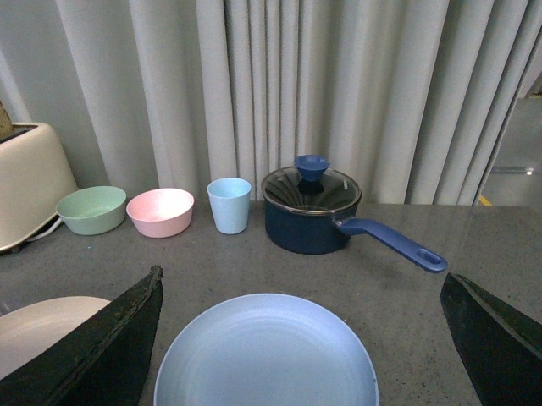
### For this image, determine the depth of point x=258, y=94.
58.5 centimetres.

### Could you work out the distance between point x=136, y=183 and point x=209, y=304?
37.7 centimetres.

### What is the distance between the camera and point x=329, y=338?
39.9 centimetres.

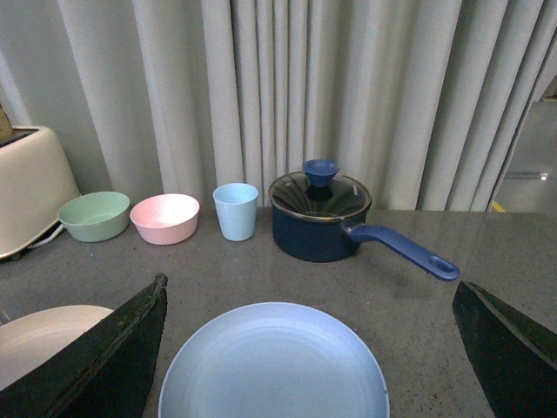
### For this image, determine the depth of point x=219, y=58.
55.2 centimetres.

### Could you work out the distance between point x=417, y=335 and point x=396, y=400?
9.9 centimetres.

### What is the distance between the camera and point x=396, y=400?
36.1 centimetres.

